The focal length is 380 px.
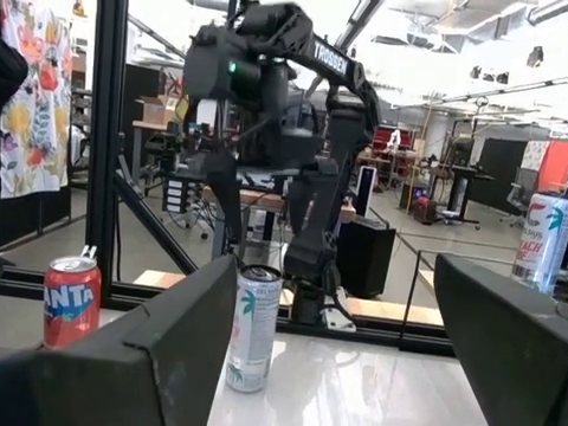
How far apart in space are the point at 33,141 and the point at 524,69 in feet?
16.281

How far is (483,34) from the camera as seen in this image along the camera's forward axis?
4338mm

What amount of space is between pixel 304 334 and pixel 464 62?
4832 mm

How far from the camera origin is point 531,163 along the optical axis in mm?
4298

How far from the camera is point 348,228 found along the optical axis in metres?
2.675

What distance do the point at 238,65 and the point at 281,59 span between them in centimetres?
5.9

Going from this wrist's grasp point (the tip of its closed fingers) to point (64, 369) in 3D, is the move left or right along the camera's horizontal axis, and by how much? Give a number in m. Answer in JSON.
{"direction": "left", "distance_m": 0.039}

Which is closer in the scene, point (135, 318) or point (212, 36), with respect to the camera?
point (135, 318)

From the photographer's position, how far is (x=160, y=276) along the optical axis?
795mm

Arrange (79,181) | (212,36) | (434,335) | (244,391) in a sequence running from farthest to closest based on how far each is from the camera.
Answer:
(79,181)
(434,335)
(244,391)
(212,36)

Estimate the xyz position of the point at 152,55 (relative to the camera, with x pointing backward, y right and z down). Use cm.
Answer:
(-446.1, -150.9, -181.5)

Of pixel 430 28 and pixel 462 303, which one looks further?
pixel 430 28

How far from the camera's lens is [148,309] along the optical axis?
73 millimetres

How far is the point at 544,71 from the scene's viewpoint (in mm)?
4165

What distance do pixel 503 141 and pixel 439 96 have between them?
939 mm

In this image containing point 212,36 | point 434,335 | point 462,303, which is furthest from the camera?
point 434,335

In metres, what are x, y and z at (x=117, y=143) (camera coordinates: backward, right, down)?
(-0.612, -0.260, -0.108)

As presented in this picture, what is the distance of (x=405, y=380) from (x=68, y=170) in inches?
140.26

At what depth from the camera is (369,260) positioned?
254.7 centimetres

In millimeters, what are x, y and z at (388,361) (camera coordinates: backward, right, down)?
(-596, 165, 234)

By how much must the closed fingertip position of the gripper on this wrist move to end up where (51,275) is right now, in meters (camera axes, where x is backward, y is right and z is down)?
(-0.383, -0.306, 0.060)

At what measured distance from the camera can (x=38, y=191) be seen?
3.038 m

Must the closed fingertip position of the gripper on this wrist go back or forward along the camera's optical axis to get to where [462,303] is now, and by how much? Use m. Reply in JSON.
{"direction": "back", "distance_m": 0.018}

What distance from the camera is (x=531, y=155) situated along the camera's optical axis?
429.6cm

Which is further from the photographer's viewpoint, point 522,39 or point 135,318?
point 522,39

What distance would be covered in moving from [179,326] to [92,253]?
0.622m

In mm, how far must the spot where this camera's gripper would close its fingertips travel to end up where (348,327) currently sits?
588
